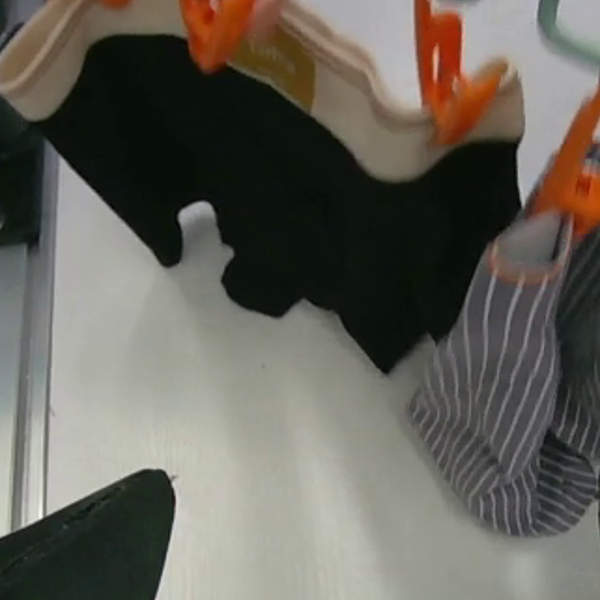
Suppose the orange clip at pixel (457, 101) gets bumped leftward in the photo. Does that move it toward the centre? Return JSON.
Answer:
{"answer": "yes"}
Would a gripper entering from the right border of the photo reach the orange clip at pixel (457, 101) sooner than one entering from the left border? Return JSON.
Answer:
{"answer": "yes"}
